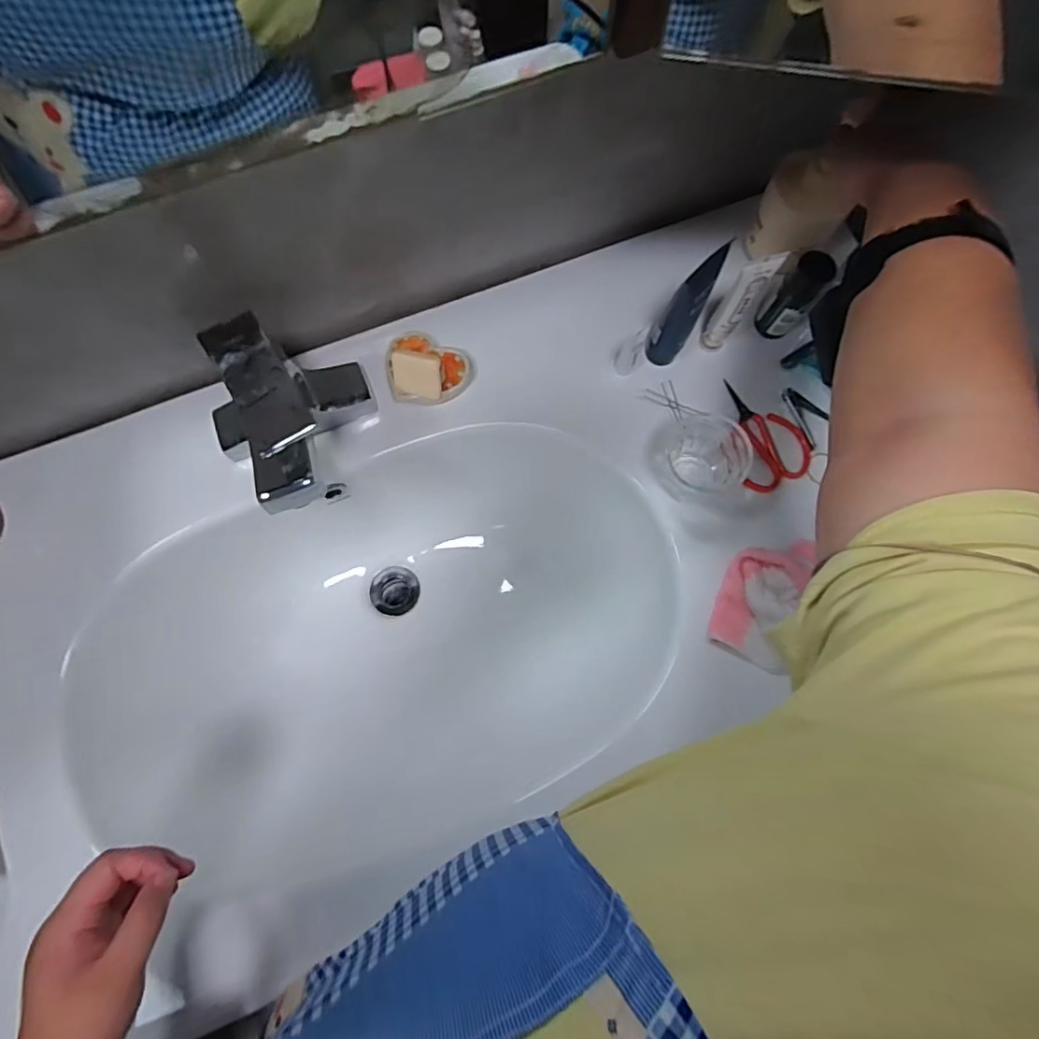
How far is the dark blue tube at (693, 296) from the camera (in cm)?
49.5
